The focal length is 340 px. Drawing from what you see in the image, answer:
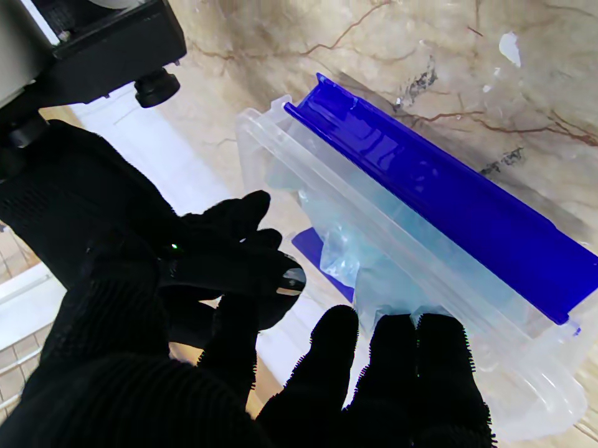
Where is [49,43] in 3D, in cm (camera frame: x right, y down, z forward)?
(-8.0, -5.8, 10.6)

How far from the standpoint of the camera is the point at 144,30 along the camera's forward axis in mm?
104

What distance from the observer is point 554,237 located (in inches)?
5.23

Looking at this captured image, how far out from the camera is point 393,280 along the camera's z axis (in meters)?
0.133

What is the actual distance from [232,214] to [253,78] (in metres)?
0.144

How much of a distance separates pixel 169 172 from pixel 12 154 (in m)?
0.515

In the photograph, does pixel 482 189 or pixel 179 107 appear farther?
pixel 179 107

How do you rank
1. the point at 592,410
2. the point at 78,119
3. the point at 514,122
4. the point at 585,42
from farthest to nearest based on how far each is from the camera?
1. the point at 78,119
2. the point at 592,410
3. the point at 514,122
4. the point at 585,42

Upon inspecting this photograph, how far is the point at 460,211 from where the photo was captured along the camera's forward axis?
14.4cm

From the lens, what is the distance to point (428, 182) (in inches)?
6.01

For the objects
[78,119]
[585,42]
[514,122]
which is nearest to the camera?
[585,42]

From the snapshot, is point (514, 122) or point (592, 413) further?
point (592, 413)

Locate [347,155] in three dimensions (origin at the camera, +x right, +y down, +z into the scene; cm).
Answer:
(2.3, -3.3, 16.5)

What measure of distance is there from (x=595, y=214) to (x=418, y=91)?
0.297 ft

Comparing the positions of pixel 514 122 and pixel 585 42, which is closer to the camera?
pixel 585 42

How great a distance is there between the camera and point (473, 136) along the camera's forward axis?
0.530 feet

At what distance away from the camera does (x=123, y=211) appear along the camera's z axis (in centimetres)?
13.4

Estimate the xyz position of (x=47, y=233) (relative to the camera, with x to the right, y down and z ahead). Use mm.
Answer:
(-99, 4, 129)

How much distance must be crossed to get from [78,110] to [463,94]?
2.455ft

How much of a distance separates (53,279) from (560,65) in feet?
2.018

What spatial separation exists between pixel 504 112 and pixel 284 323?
39.3cm

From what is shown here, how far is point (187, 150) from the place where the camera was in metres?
0.623

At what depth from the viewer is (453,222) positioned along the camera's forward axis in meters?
0.143
